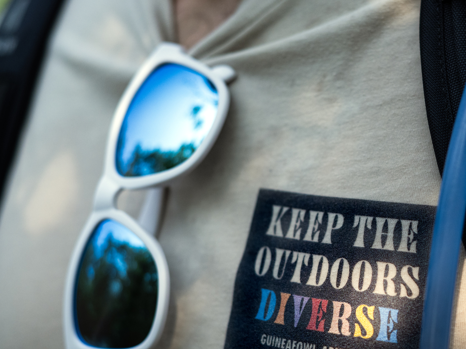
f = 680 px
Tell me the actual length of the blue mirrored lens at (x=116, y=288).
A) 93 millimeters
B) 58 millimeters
B

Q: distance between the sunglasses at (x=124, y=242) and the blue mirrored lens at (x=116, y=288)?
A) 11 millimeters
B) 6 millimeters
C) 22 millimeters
C

